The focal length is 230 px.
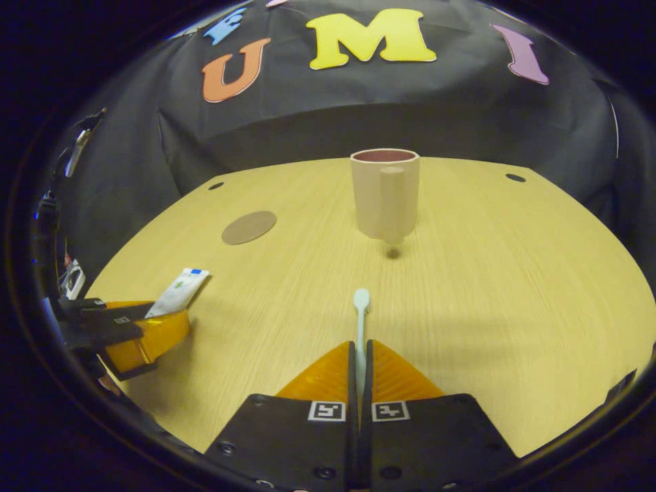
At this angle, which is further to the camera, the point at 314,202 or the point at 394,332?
the point at 314,202

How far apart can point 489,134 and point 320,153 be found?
1.639ft

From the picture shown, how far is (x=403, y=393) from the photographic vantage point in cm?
7.5

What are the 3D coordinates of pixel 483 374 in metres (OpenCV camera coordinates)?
(0.111, 0.105, 0.109)

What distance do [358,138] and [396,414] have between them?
0.662 m

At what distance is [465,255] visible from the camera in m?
0.216

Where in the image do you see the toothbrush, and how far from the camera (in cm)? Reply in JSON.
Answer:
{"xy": [361, 321], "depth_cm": 16.6}

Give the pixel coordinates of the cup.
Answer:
(385, 193)

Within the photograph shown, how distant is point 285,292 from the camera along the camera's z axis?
219 millimetres

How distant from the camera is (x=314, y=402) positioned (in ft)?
0.226

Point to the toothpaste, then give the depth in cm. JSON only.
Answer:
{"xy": [179, 292], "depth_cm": 23.3}

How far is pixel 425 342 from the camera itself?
5.76 inches

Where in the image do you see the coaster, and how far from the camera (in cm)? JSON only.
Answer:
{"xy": [249, 227], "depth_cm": 34.8}

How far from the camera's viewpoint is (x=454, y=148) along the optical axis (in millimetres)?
509

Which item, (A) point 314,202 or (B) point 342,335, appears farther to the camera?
(A) point 314,202

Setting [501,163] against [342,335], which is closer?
[342,335]

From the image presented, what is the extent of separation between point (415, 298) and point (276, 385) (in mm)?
145

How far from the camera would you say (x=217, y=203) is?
49.3 centimetres

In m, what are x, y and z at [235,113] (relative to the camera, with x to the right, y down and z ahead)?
(-0.315, -0.491, 0.565)

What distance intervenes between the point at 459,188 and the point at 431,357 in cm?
35.4

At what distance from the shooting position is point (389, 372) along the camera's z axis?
0.096 meters
